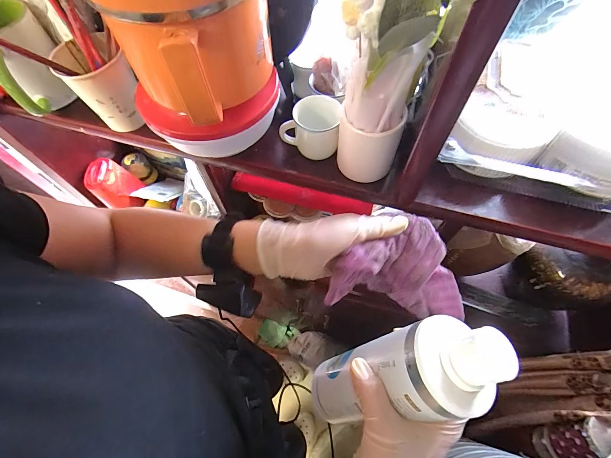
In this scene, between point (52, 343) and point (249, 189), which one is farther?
point (249, 189)

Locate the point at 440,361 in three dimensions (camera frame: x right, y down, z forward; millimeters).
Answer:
(85, 83, 190)

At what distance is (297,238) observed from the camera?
0.29 meters

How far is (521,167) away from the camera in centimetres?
28.3

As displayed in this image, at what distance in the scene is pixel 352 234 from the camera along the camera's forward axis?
28.0cm

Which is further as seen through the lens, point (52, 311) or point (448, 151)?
point (448, 151)

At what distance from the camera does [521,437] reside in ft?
1.66

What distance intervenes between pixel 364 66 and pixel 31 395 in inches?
10.60

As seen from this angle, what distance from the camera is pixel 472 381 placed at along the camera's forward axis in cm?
18.1

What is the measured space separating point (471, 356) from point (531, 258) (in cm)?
37.7

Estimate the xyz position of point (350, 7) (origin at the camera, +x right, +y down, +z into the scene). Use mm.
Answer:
(32, -159, 215)

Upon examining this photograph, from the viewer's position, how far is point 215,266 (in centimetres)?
32.1

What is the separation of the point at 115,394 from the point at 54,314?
5.9 cm

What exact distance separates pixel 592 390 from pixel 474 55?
0.52 metres

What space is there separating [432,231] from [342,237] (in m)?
0.09

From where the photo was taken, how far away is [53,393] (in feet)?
0.50

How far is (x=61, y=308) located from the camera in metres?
0.18

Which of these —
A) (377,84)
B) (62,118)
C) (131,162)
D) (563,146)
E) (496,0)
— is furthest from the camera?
(131,162)

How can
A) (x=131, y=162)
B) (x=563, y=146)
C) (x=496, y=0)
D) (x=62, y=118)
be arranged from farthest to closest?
(x=131, y=162), (x=62, y=118), (x=563, y=146), (x=496, y=0)

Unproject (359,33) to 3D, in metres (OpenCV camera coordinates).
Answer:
(0.042, -0.153, 0.235)

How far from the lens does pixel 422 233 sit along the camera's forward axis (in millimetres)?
294

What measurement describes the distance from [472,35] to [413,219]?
16.0 centimetres

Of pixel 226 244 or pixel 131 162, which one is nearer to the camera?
pixel 226 244
